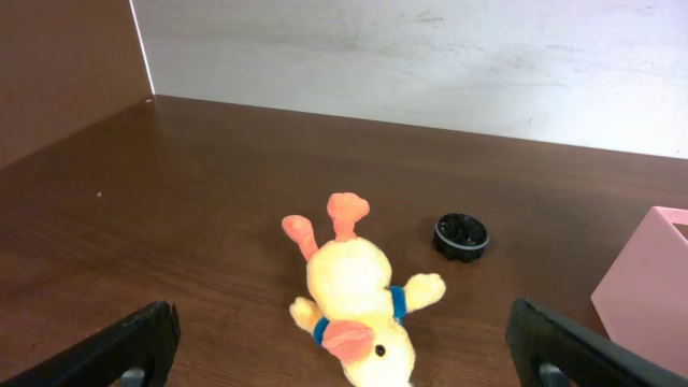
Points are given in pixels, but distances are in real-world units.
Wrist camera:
How far would I have to move to get from the spot at pixel (x=392, y=20) to the spot at pixel (x=665, y=70) in a straight line? Answer: 394 mm
I'm trying to figure out if the spot at pixel (x=306, y=184) or the spot at pixel (x=319, y=57) is closer to the camera. Which? Answer: the spot at pixel (x=306, y=184)
Distance between the spot at pixel (x=319, y=57) and the spot at pixel (x=14, y=247) please Answer: 474 mm
Is the spot at pixel (x=453, y=333) out past 200 mm from the camera? Answer: yes
